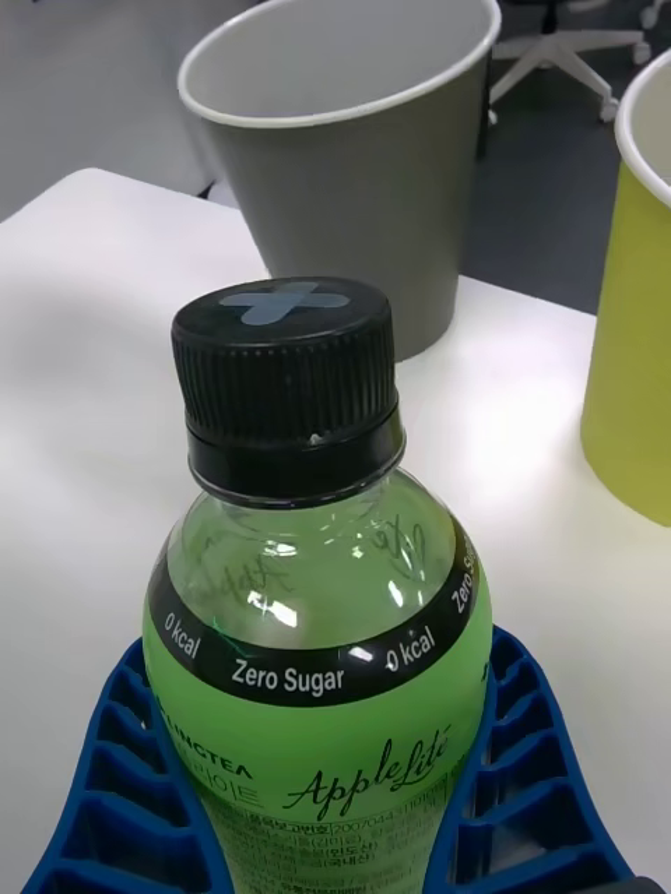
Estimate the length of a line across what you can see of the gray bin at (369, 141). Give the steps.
Real size ≈ 17.4 cm
Opposite edges: (214, 141), (469, 183)
Apparent size = √((469 - 214)² + (183 - 141)²) = 258 px
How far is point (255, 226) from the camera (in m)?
0.403
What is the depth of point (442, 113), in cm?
31.2
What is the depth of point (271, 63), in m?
0.425
